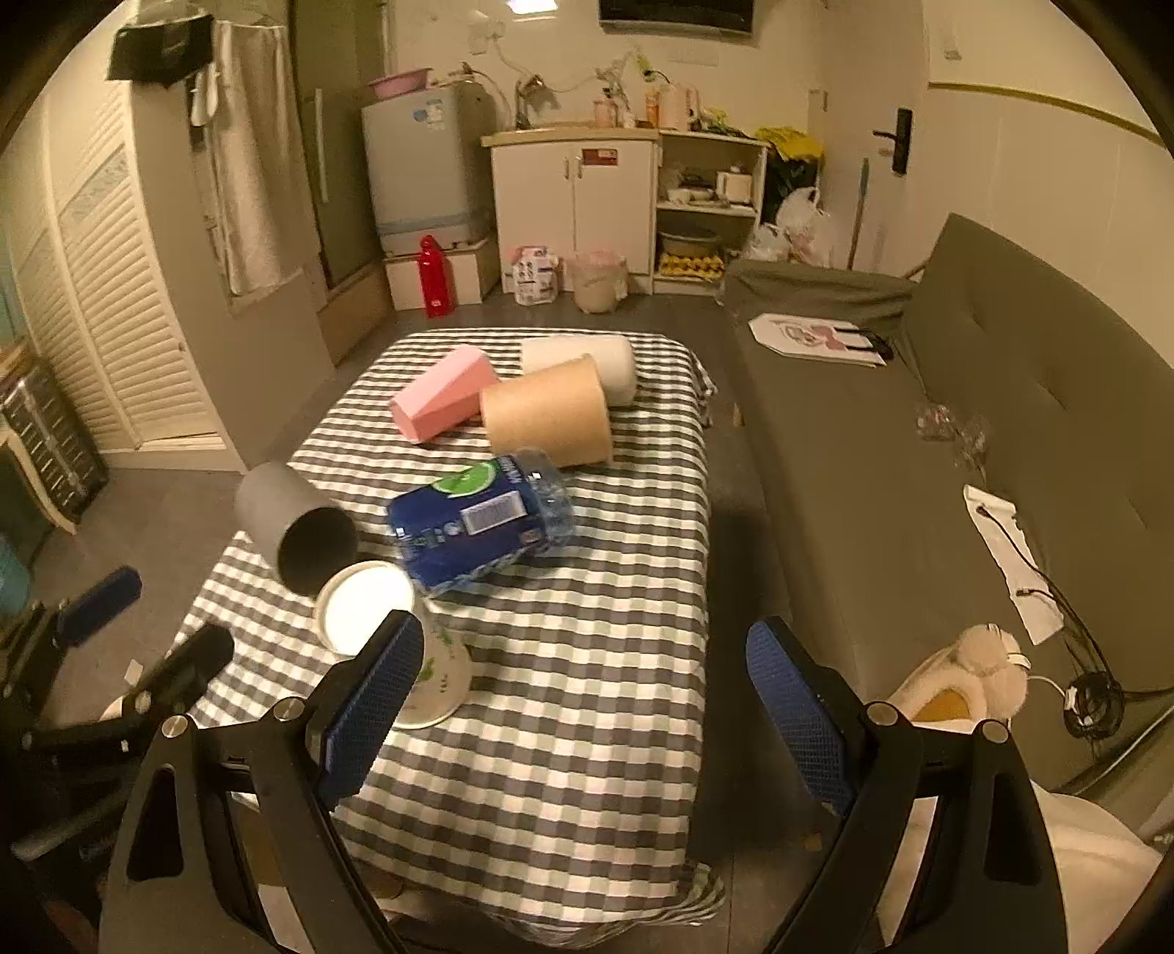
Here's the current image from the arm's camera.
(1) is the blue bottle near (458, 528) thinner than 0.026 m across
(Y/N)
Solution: N
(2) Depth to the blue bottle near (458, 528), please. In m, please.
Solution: Estimated at 0.253 m.
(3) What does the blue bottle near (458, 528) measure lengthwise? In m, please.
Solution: Estimated 0.105 m.
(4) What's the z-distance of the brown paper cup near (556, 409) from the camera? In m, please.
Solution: That's 0.316 m.
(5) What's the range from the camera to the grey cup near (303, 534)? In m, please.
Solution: That's 0.301 m.
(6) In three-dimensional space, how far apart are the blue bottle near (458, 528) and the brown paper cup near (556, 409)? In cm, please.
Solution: The distance is about 11.4 cm.
